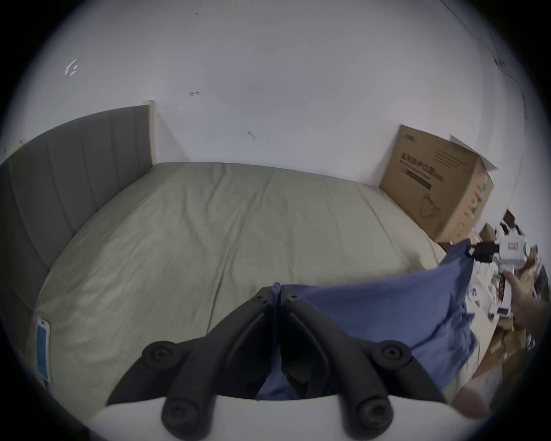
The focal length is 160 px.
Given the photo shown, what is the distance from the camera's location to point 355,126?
0.769m

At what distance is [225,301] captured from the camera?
25.5 centimetres

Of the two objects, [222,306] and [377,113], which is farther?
[377,113]

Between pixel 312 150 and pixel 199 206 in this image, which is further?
pixel 312 150

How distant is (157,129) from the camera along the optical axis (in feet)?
2.205

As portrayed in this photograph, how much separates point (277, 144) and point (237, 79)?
1.356 feet

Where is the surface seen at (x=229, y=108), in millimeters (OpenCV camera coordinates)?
(-235, -573, 678)

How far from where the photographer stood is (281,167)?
901 mm

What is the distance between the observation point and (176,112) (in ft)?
2.107

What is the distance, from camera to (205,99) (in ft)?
2.071

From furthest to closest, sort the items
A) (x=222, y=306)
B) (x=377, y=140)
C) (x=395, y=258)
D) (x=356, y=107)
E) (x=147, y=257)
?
(x=377, y=140), (x=356, y=107), (x=395, y=258), (x=147, y=257), (x=222, y=306)

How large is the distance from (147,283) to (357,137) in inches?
43.96

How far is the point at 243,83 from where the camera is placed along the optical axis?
605 millimetres

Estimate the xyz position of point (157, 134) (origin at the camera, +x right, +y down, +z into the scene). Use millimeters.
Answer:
(-680, -496, 687)

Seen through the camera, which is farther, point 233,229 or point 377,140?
point 377,140

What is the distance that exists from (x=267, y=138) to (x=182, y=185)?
1.615ft

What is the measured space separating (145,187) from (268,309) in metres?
0.719

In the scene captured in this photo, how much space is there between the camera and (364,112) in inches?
28.04

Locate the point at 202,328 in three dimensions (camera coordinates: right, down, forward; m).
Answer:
(-0.116, 0.171, 0.206)

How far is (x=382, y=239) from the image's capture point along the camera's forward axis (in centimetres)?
48.2

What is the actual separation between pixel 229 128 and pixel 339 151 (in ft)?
2.064

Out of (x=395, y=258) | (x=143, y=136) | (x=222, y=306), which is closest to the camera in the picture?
(x=222, y=306)

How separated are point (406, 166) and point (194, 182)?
115.3cm
